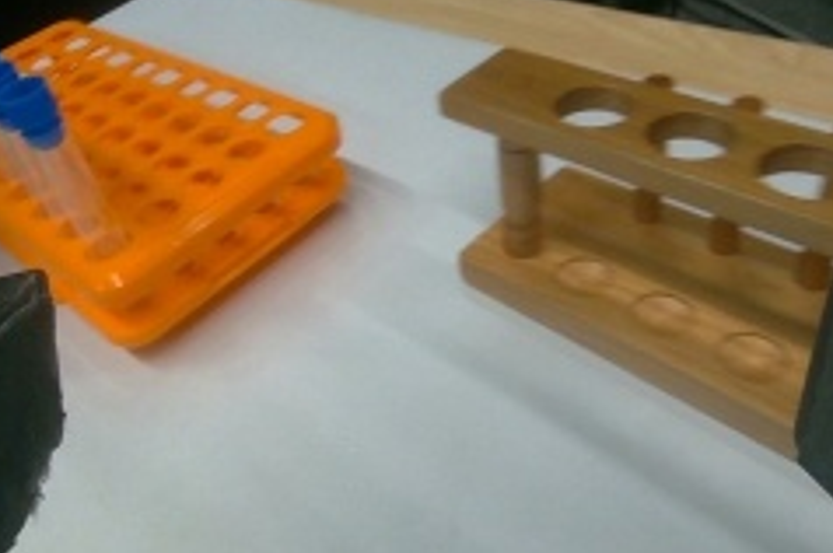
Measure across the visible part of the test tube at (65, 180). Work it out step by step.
Real size ≈ 6.7 cm
Endpoints: (12, 82), (105, 254)
Size in pixels = √((105 - 12)² + (254 - 82)²) = 196 px
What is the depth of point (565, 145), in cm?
21.4
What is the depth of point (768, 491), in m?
0.212
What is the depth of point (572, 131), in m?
0.212
